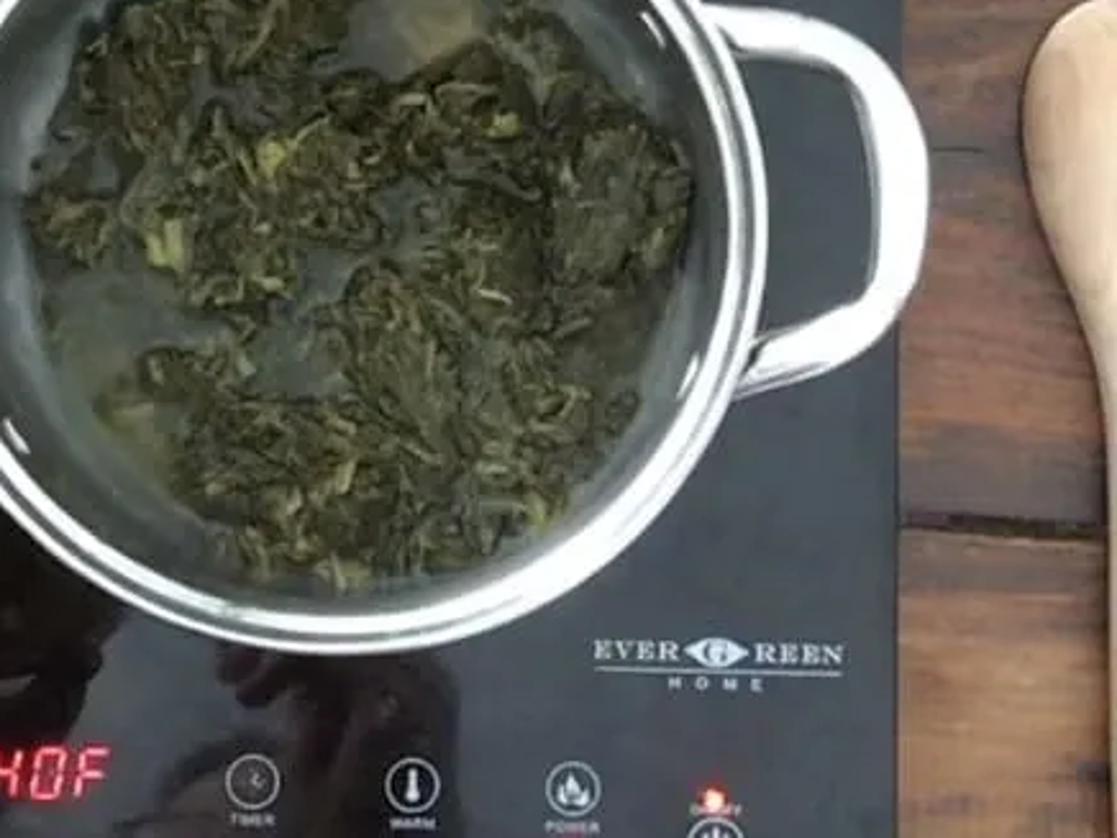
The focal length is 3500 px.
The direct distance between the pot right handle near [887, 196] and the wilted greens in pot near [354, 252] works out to 151 millimetres.
